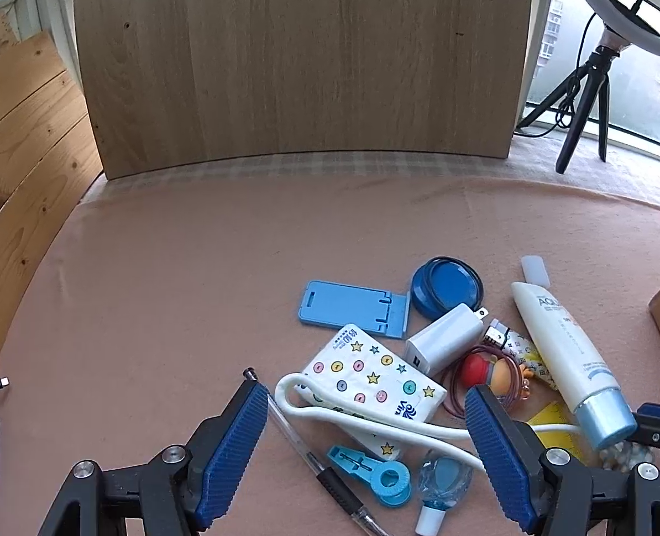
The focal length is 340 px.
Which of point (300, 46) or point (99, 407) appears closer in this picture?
point (99, 407)

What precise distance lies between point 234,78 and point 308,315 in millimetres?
282

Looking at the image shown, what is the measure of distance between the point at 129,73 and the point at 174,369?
35.4 cm

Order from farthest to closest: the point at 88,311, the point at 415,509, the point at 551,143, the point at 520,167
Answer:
the point at 551,143
the point at 520,167
the point at 88,311
the point at 415,509

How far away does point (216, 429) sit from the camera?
0.079m

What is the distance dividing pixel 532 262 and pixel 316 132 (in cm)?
27.1

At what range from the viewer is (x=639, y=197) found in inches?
13.22

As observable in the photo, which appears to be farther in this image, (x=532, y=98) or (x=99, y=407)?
(x=532, y=98)

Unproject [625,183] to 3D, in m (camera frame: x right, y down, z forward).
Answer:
(0.440, -0.143, 0.360)

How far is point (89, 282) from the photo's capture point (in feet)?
0.932

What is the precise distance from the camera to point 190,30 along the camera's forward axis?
290 millimetres

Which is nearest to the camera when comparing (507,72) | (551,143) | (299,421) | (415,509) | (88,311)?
(415,509)

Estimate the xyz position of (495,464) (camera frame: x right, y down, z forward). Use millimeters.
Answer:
(43, 52, 72)

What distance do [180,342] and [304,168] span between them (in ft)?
0.745

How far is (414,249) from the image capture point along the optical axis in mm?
279

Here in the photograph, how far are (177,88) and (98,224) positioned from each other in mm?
184

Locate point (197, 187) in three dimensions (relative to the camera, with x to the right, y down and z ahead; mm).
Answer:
(-152, -93, 362)

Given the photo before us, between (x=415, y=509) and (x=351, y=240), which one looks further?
(x=351, y=240)

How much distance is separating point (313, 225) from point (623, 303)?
0.302 meters

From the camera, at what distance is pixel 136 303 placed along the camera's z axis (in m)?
0.262

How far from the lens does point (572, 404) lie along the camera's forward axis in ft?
0.499

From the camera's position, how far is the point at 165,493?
55 millimetres

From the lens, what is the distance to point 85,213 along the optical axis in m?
0.363
